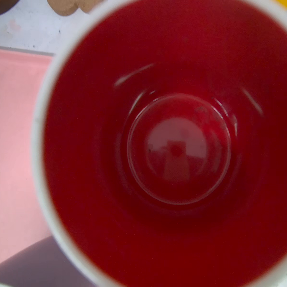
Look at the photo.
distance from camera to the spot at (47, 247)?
~15.8 cm.
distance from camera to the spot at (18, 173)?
~21.7 cm.
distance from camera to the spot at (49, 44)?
~22.3 cm.
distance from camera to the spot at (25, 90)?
~22.2 cm.
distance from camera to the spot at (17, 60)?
~22.3 cm.
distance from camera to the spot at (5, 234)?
~21.5 cm.
